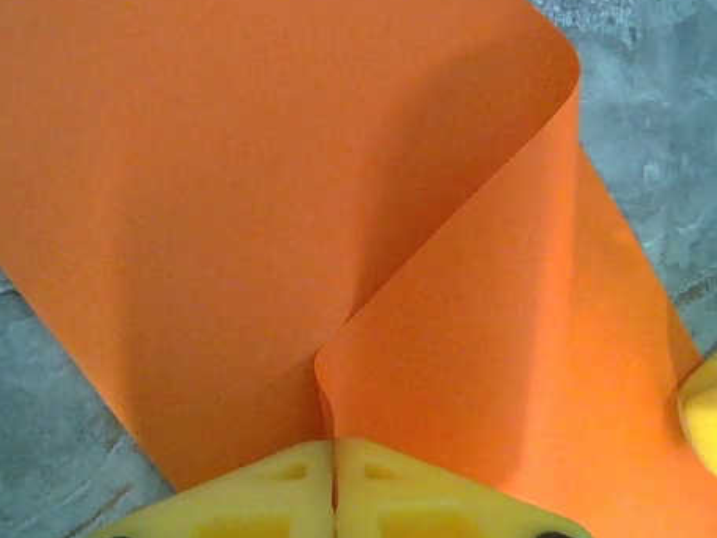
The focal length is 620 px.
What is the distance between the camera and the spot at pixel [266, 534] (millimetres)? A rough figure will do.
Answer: 71mm.
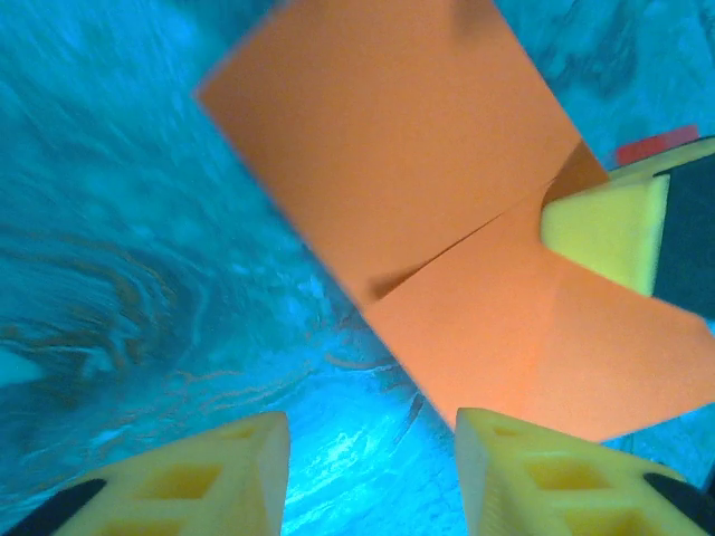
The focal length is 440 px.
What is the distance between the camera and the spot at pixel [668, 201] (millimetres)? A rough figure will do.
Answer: 119mm.
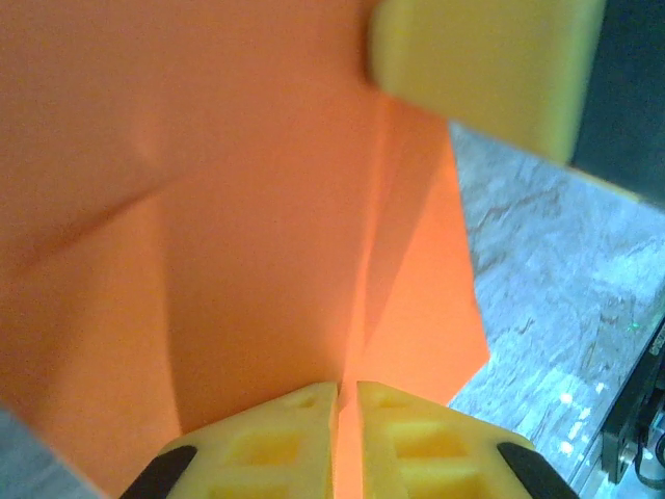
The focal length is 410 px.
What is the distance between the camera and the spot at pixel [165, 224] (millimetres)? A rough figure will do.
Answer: 62mm.
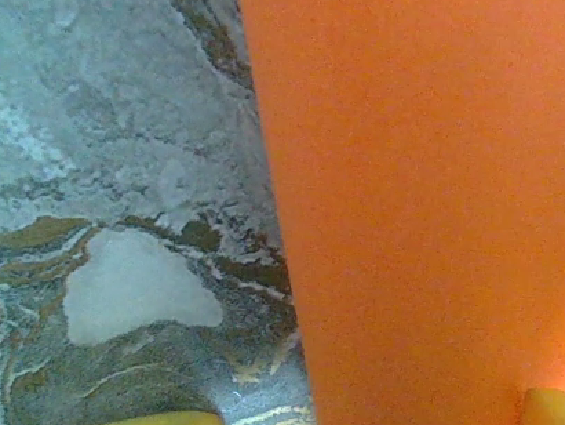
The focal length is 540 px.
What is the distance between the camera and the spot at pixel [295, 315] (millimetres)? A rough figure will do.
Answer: 85mm.
